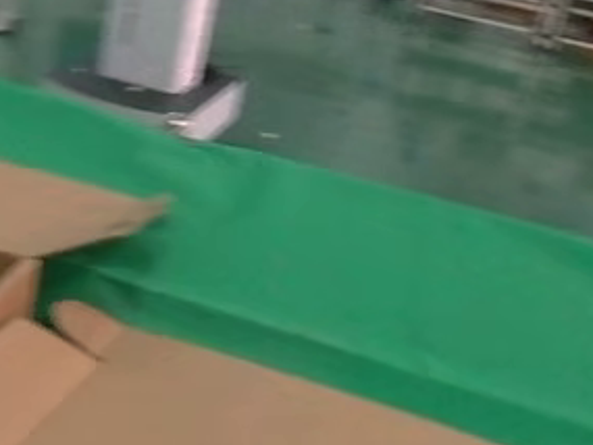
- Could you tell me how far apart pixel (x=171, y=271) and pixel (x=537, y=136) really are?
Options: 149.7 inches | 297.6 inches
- 149.7 inches
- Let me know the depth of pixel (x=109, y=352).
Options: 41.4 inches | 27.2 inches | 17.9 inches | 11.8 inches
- 17.9 inches
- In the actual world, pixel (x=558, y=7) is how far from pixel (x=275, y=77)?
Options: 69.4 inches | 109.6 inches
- 109.6 inches
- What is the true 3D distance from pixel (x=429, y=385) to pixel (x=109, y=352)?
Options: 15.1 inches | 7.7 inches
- 7.7 inches
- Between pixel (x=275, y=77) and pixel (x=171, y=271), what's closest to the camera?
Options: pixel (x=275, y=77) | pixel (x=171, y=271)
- pixel (x=171, y=271)
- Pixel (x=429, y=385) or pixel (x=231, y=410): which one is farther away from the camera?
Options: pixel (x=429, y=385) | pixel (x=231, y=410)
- pixel (x=429, y=385)
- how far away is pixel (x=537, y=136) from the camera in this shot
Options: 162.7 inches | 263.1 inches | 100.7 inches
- 162.7 inches
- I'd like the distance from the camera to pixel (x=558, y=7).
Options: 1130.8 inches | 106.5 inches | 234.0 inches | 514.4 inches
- 234.0 inches
